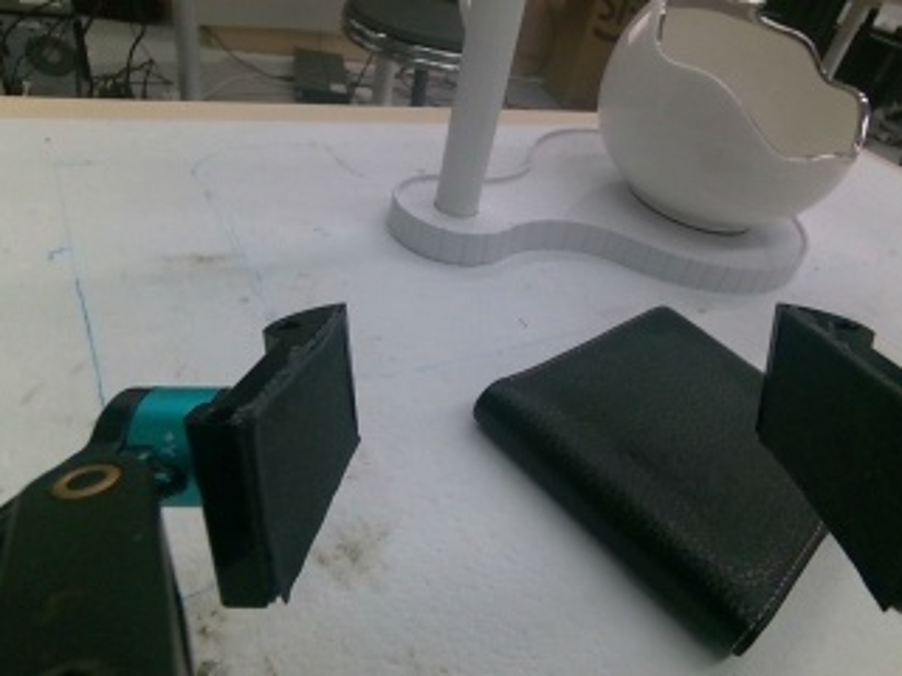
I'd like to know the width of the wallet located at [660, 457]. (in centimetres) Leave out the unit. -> 9.5
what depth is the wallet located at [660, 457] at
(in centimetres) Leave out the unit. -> 18.4
